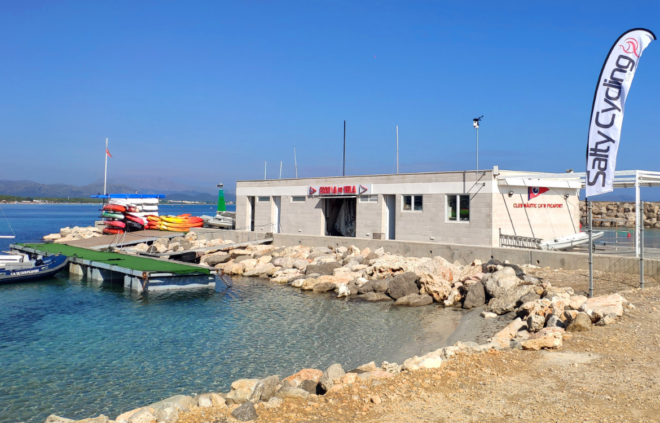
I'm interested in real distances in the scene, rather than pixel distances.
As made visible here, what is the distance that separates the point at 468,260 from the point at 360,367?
1282 cm

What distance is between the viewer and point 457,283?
17.5 metres

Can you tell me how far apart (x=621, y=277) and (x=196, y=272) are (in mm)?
15903

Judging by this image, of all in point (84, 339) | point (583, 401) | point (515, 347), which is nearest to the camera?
point (583, 401)

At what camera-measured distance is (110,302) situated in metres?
18.3

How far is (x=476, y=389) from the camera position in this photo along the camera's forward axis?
679 centimetres

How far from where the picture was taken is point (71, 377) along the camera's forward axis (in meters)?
10.2

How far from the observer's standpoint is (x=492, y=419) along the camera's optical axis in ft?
19.2

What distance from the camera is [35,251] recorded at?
28.1 m

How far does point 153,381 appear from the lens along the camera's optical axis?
32.6ft

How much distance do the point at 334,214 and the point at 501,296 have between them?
1594 centimetres

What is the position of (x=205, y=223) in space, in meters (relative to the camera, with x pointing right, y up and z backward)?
(-9.78, -0.95, -37.34)

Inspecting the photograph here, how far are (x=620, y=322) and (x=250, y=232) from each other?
2329cm

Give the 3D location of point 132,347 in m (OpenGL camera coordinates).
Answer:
(-5.10, -3.51, -12.31)

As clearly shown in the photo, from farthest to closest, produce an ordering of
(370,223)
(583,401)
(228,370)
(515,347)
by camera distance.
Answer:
(370,223)
(228,370)
(515,347)
(583,401)

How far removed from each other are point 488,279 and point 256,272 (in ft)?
38.7

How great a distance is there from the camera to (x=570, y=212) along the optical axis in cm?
2342

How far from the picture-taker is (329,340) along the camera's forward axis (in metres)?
12.7

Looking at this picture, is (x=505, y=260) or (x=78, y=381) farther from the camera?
(x=505, y=260)

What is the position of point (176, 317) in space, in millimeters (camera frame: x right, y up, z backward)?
(-5083, -3497, -15781)

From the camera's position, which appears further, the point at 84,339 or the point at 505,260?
the point at 505,260

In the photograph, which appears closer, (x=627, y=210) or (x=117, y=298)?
(x=117, y=298)

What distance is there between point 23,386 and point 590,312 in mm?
11630
